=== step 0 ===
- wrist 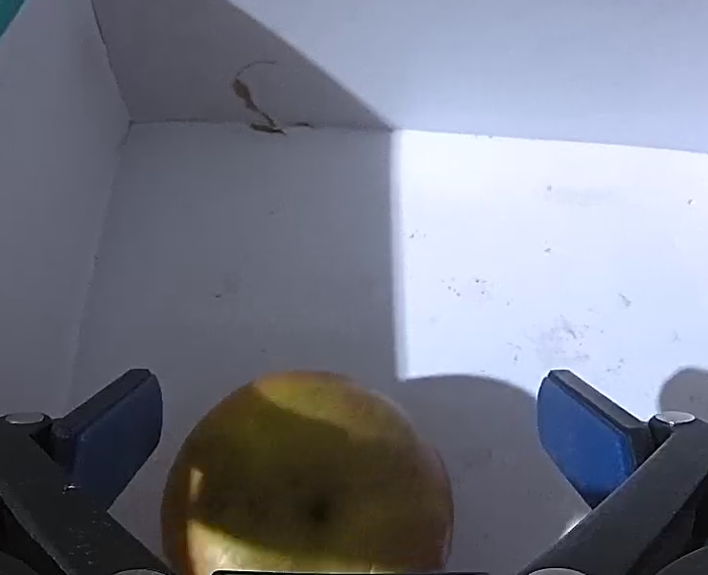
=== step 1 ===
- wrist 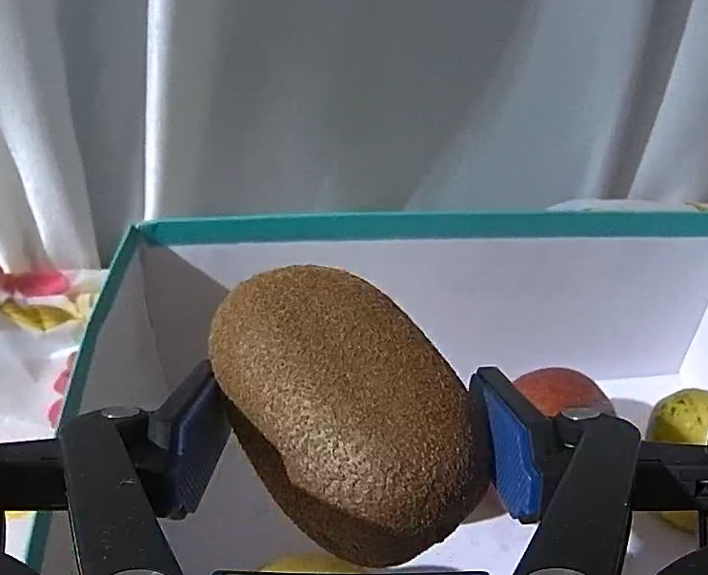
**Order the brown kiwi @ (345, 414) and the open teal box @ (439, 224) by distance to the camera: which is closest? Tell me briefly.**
It's the brown kiwi.

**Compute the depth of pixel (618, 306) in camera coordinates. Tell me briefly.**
Maybe 337 millimeters.

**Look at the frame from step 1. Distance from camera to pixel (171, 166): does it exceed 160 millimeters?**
yes

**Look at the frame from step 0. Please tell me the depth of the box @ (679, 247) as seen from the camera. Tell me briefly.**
The camera is 254 millimeters from the box @ (679, 247).

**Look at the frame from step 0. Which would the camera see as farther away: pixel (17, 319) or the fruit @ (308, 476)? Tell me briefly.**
That would be pixel (17, 319).

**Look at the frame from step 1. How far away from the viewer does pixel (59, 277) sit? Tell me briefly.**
About 410 millimeters from the camera.

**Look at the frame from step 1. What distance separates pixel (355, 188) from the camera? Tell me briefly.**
The camera is 449 millimeters from pixel (355, 188).

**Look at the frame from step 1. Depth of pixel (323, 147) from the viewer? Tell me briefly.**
Pixel (323, 147) sits about 420 millimeters away.

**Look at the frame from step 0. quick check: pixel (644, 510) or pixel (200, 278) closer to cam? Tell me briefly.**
Pixel (644, 510) is the nearer one.

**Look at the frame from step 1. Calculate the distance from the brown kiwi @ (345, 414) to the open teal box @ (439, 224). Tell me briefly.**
~196 millimeters

